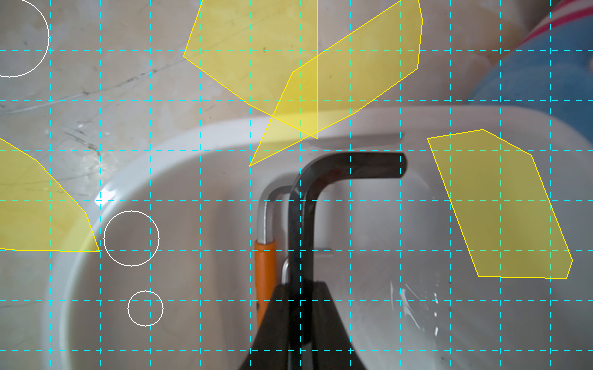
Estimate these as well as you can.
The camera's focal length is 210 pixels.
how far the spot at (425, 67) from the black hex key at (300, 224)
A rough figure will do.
Just about 5 inches.
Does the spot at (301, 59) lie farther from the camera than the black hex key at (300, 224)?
yes
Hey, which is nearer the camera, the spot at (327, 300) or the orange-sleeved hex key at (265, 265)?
The spot at (327, 300), I think.
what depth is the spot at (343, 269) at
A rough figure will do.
I'd estimate 5 inches.
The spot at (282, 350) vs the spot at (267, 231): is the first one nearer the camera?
yes
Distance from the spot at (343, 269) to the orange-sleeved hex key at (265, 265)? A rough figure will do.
It comes to 2 inches.
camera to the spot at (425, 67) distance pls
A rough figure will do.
5 inches, roughly.
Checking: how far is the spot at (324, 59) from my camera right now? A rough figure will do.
Around 4 inches.
